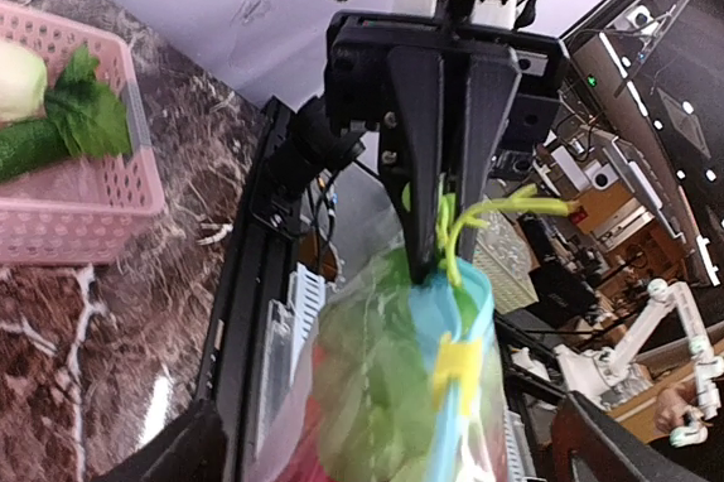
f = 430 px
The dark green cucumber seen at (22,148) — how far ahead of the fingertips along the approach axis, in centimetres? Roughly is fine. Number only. 18
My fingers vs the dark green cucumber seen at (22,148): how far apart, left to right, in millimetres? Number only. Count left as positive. 274
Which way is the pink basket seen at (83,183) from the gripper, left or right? left
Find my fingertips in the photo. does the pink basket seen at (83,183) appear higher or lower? higher
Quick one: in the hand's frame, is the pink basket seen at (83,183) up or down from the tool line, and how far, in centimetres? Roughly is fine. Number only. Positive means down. 3
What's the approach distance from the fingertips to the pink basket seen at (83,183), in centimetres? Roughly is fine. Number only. 23
